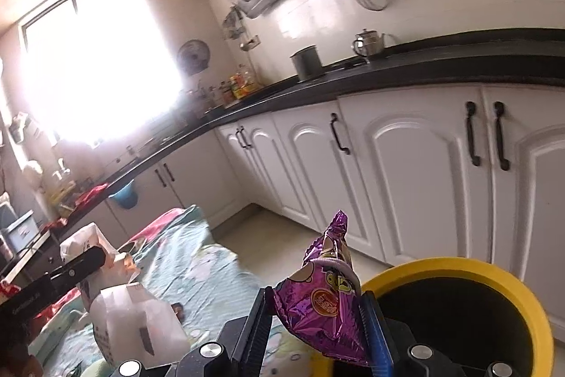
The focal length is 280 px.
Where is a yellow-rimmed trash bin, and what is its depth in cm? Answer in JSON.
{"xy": [463, 307], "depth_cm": 34.7}
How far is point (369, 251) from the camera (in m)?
1.042
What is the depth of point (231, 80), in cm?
181.9
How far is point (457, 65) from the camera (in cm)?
36.3
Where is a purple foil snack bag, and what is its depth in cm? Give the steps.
Position in the image: (317, 303)
Opposite edges: (274, 297), (359, 287)
Span in the image = sqrt((359 - 274)^2 + (297 - 287)^2) = 86 px
Actual span ≈ 3.8 cm
Depth = focal length * actual span / span in the image = 280 * 3.8 / 86 = 12.4 cm
